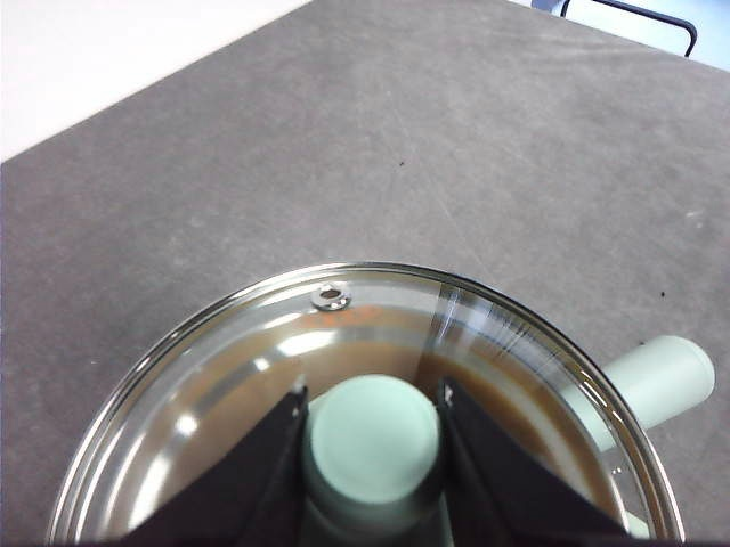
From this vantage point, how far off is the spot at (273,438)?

Approximately 0.094 m.

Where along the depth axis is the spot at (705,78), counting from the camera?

Approximately 0.587 m.

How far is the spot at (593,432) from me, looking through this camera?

Approximately 0.151 m.

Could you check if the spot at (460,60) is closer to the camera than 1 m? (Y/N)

Y.

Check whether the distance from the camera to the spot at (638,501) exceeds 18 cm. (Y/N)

N.

